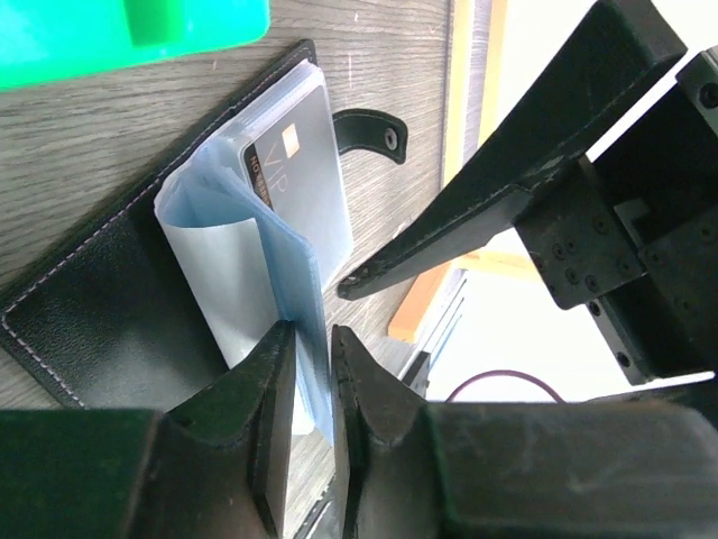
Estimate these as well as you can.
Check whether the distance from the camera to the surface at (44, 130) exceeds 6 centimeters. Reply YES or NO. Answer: YES
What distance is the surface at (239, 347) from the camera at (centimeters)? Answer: 15 centimeters
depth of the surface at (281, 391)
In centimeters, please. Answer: 10 centimeters
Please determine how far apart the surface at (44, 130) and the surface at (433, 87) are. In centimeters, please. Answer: 32 centimeters
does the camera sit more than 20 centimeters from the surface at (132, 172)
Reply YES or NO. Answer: NO
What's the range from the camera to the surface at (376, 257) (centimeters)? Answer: 17 centimeters
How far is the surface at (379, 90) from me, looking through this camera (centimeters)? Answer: 28 centimeters
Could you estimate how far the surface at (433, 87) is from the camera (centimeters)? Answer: 38 centimeters
